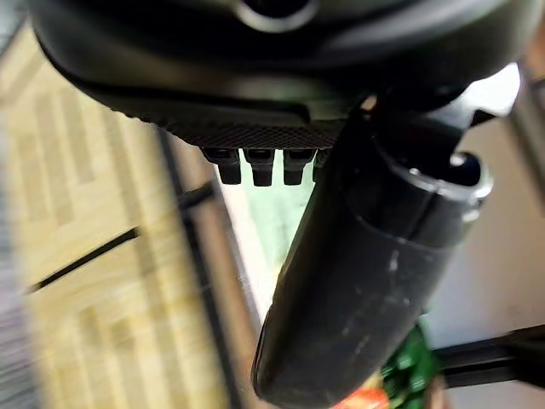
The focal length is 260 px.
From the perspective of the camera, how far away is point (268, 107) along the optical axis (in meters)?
0.06

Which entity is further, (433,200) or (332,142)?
(332,142)

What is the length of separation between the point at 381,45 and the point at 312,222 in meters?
0.04

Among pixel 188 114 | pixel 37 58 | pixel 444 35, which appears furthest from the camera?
pixel 37 58

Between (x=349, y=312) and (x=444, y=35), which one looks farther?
(x=349, y=312)

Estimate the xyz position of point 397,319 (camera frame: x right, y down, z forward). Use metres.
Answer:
(0.028, 0.026, 0.064)

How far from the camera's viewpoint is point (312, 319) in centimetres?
6.9

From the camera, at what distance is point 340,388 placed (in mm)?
80

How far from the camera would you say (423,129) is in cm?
5.1

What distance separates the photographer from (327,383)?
0.260 feet

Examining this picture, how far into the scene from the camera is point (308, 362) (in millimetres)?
76

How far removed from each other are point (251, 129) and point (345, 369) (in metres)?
0.07

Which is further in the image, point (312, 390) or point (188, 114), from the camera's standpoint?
point (312, 390)

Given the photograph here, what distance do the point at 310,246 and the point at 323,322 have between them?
0.82 inches

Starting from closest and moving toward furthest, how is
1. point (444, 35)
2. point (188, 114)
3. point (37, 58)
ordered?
point (444, 35) → point (188, 114) → point (37, 58)

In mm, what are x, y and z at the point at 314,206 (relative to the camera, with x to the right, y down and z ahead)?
(8, -2, 66)

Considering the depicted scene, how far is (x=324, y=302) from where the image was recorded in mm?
65

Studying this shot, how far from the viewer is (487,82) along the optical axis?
5.1 cm

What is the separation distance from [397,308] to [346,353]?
0.068 ft

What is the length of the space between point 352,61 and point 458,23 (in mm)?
16

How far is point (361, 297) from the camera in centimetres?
6.2

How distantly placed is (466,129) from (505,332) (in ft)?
3.23

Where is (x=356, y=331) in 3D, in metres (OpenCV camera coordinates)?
(0.019, 0.031, 0.067)
